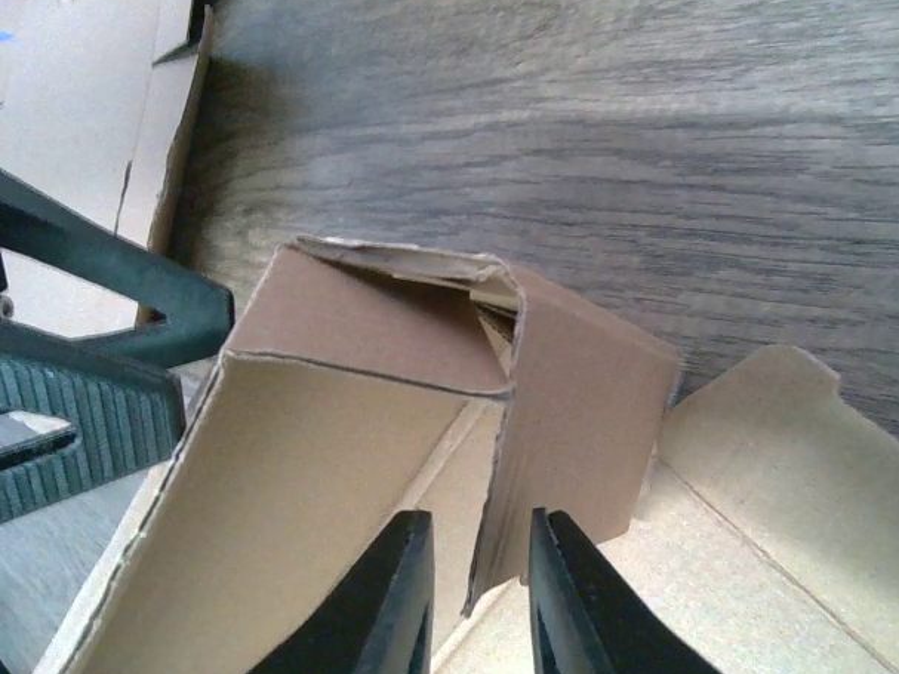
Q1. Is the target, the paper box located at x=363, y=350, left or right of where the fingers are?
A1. left

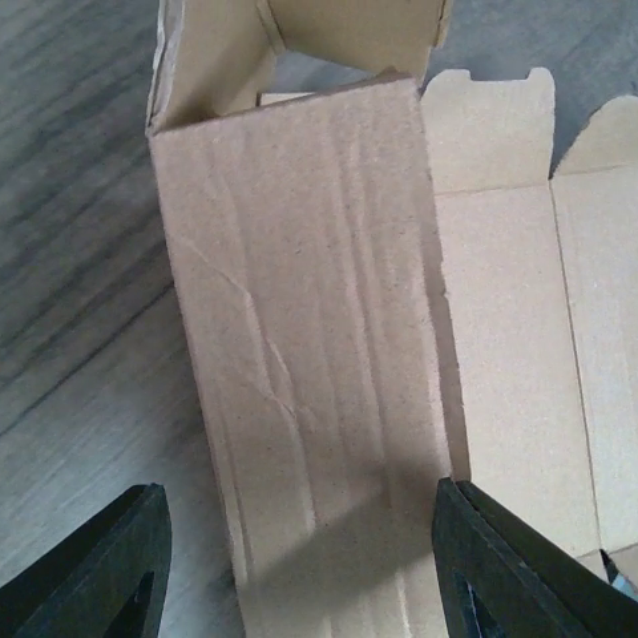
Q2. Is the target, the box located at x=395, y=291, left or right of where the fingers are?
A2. right

